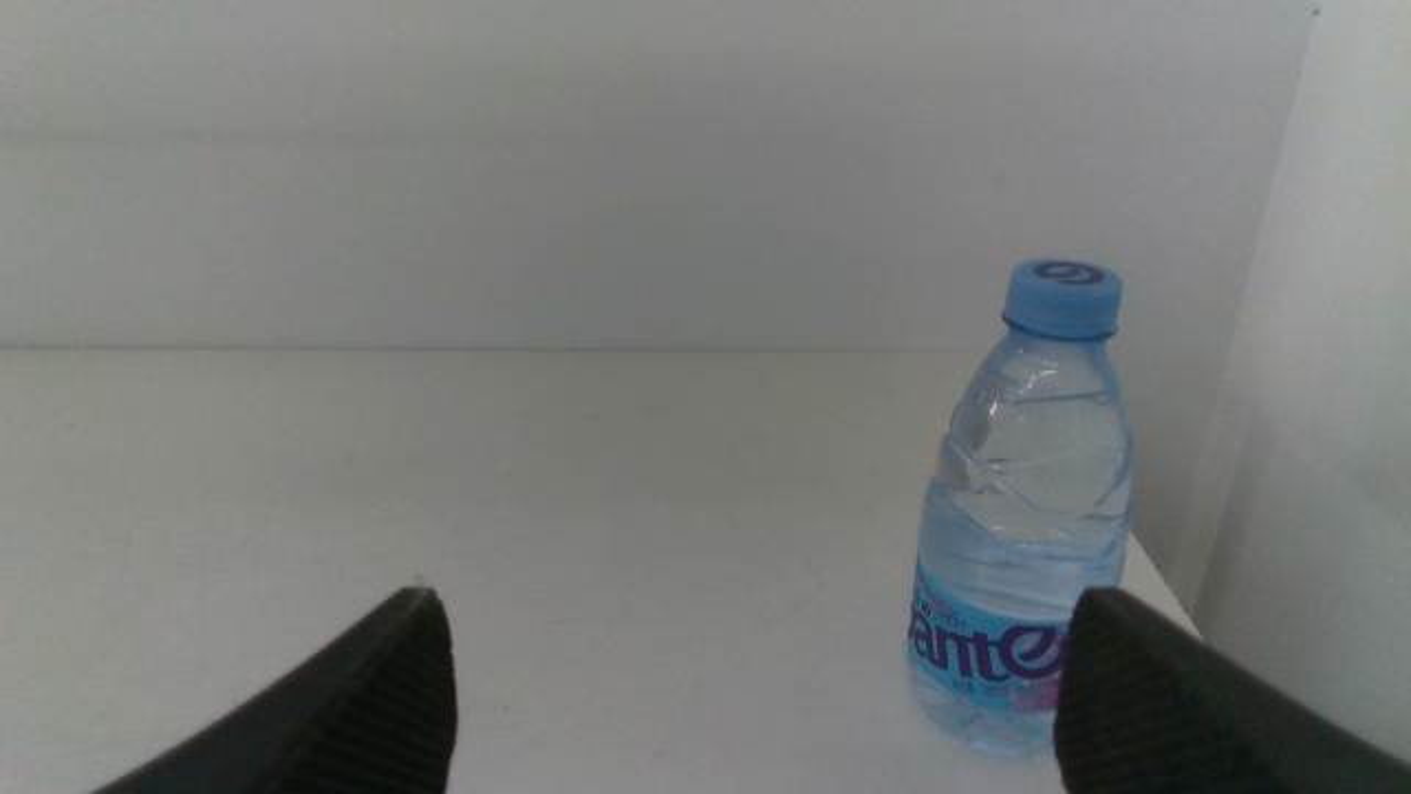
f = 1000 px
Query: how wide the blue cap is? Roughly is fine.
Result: 3 centimeters
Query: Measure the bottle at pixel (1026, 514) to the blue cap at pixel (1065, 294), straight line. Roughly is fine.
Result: 7 centimeters
